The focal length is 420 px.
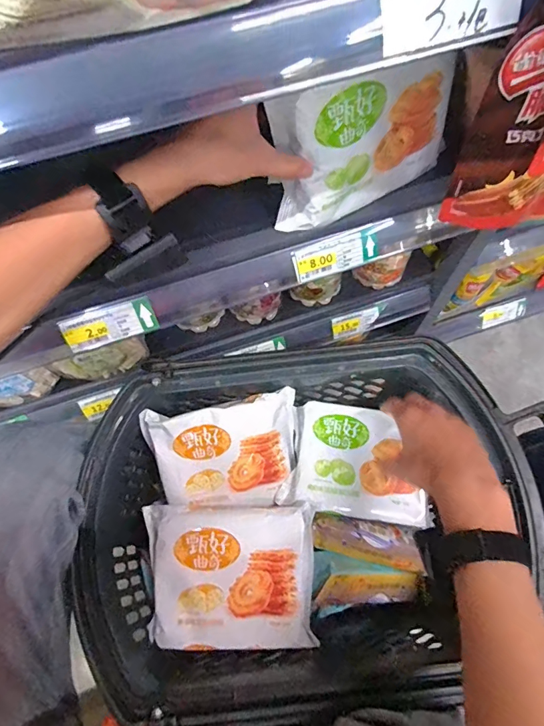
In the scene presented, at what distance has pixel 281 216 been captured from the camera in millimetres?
442

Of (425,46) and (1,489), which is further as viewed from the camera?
(1,489)

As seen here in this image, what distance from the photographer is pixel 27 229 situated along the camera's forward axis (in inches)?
11.47

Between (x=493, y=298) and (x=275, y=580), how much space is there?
665 millimetres

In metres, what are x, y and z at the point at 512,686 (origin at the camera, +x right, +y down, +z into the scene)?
(0.147, 0.198, 0.256)

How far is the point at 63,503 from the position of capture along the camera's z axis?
0.40 m

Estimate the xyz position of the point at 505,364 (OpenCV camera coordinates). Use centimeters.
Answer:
(51.4, 0.2, 91.8)

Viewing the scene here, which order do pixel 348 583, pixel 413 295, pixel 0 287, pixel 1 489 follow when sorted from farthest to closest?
pixel 413 295
pixel 348 583
pixel 1 489
pixel 0 287

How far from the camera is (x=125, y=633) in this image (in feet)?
1.53

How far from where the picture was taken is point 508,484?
0.47 meters

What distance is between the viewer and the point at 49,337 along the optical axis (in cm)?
42.7

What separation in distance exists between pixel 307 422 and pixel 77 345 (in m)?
0.30

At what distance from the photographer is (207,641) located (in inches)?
18.64

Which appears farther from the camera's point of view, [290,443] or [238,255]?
[290,443]

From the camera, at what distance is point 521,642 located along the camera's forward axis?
26.5cm

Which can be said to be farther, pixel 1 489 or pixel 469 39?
pixel 1 489

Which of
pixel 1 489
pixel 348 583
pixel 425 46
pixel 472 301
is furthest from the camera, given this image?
pixel 472 301

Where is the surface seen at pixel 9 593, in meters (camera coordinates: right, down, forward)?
(-0.236, 0.208, 0.375)

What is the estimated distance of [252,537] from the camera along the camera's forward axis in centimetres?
48.8

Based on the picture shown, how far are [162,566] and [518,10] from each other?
0.58 m

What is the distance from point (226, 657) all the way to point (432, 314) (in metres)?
0.57

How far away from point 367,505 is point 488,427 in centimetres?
17.5

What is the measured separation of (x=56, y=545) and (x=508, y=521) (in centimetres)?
40.8
